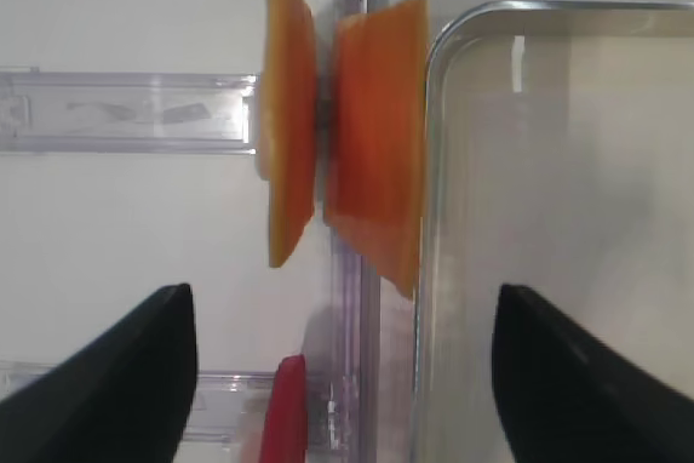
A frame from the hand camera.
the tomato slice at pixel (282,422) left/right of gripper = left
the tomato slice at pixel (282,422) along-axis offset from the jaw tips (m) = 0.07
